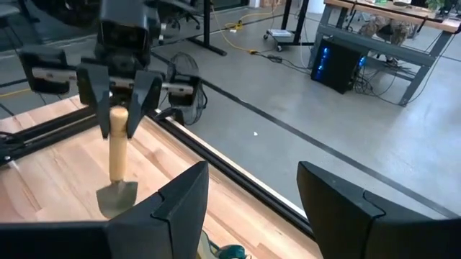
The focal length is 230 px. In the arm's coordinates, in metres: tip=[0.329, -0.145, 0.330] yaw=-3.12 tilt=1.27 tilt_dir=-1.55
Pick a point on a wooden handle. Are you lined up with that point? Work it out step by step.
Wooden handle: at (119, 112)
Spot straight below the gripper: below the image
Offset right in the image: about -0.125 m
Offset up in the image: about 0.118 m
Image right, in the arm's axes = (cos(yaw), sin(yaw)) = (cos(-3.12), sin(-3.12)) = (-1.000, -0.022)
Image up, in the arm's axes = (-sin(yaw), cos(yaw)) = (0.022, -1.000)
Move = offset right * image right + offset up * image up = -0.125 * (-1.000, -0.022) + 0.118 * (0.022, -1.000) = (0.128, -0.115) m
New position = tip + move = (0.329, -0.145) + (0.128, -0.115) = (0.457, -0.260) m
Length of the move = sqrt(0.128^2 + (-0.115)^2) = 0.172 m
Lined up (within 0.02 m)? 0.172 >= 0.02, so no
